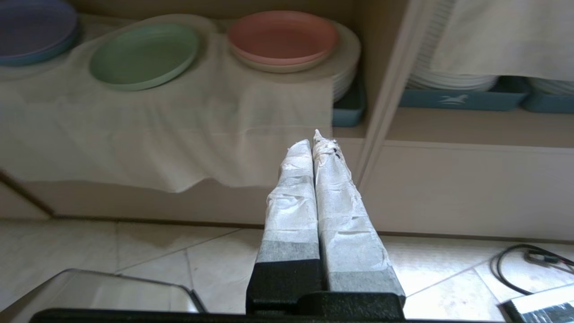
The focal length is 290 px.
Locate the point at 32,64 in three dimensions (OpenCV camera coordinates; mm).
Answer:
(-467, -179, 526)

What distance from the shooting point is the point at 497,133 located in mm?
497

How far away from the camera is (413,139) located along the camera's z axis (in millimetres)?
485

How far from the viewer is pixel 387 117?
44.7cm

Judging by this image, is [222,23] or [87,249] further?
[87,249]

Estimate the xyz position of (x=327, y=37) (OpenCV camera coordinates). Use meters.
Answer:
(0.069, -0.222, 0.512)

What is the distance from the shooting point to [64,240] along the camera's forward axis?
821 millimetres

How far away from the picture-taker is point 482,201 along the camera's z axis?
2.023 ft

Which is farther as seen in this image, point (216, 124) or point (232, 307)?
point (232, 307)

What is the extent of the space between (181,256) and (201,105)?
0.48 meters

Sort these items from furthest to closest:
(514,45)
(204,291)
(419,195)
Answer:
1. (204,291)
2. (419,195)
3. (514,45)

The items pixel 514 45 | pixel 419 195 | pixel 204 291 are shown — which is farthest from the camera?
pixel 204 291

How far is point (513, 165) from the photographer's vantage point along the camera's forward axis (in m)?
0.52

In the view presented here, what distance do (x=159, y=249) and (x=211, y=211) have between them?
205 millimetres

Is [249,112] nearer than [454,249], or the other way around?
[249,112]

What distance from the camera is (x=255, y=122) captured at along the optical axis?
1.579 ft

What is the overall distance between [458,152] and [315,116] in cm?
25.7

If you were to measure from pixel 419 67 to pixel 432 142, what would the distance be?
129mm

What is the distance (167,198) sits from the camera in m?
0.70

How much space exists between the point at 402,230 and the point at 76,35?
851 millimetres

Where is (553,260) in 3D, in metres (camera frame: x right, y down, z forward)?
(0.686, 0.255, 0.743)

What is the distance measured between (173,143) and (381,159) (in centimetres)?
36.9

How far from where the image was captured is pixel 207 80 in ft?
1.60
